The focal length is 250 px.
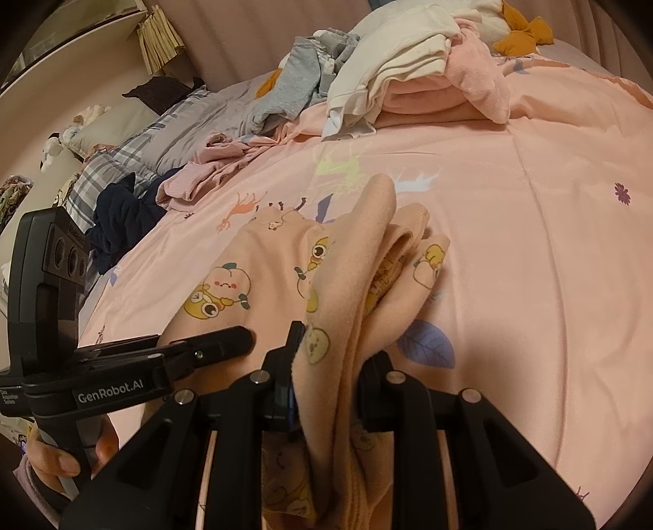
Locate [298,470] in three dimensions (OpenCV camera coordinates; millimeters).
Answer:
(-11, 78, 72)

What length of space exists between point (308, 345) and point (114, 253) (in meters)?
0.602

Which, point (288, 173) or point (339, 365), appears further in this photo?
point (288, 173)

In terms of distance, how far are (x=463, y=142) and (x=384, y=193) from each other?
22.9cm

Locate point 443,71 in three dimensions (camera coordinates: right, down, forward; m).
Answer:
(0.127, -0.213, 0.189)

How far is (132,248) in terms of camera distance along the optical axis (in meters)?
0.437

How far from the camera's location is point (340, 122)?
32.3 centimetres

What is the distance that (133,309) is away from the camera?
0.939 ft

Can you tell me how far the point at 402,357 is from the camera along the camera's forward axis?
0.131 m

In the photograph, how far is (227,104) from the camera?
761mm

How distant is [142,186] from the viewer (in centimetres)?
62.7

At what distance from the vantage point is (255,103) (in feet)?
1.648

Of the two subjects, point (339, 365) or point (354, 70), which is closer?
point (339, 365)

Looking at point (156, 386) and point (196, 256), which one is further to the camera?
point (196, 256)

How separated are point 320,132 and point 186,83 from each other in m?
1.239

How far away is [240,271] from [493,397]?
0.179 metres

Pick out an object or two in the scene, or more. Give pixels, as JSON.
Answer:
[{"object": "padded headboard", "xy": [244, 36]}]

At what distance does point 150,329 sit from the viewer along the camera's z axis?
24.1 cm
